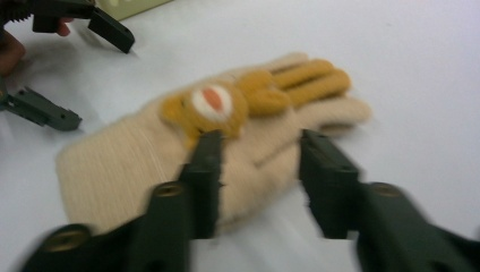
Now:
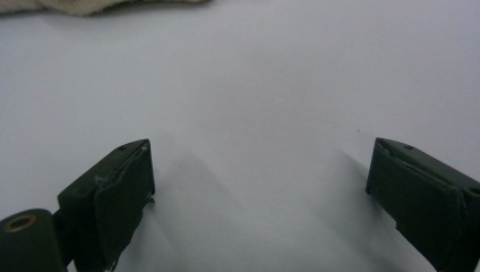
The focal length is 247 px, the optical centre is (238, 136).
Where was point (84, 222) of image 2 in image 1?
on the gripper
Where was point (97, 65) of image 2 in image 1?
hidden
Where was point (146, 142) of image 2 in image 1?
on the gripper
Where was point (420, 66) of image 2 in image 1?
out of view
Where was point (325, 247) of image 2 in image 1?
out of view
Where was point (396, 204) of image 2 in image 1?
on the gripper
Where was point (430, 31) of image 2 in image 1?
out of view
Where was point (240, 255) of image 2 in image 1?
out of view
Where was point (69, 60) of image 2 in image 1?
hidden
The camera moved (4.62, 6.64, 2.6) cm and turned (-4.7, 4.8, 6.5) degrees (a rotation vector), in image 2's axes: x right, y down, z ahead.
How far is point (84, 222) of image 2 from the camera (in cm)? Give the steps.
In image 1: it moves with the camera, so can't triangulate
Estimated depth ~ 5.8 cm
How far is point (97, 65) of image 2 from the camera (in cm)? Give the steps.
In image 1: hidden, so can't triangulate
Estimated depth ~ 13.6 cm
